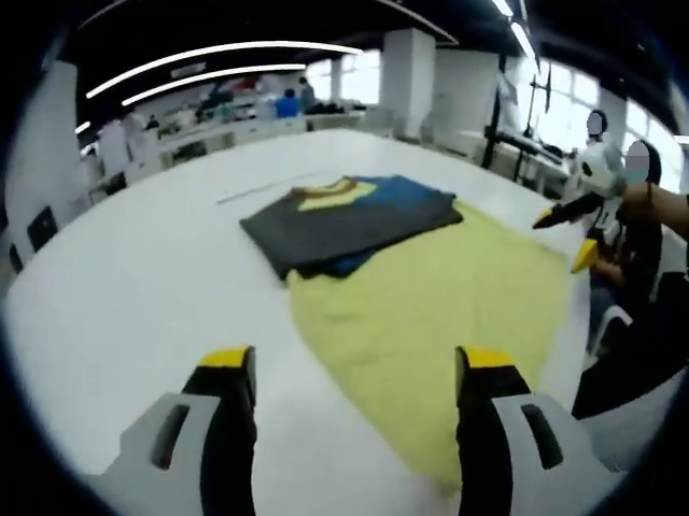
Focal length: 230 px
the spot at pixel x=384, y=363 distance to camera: 15.3 cm
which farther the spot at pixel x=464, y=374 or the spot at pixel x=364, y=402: the spot at pixel x=364, y=402
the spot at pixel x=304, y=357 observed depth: 15.7 cm
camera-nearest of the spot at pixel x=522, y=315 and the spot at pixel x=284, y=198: the spot at pixel x=522, y=315
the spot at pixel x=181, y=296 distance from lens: 19.2 cm
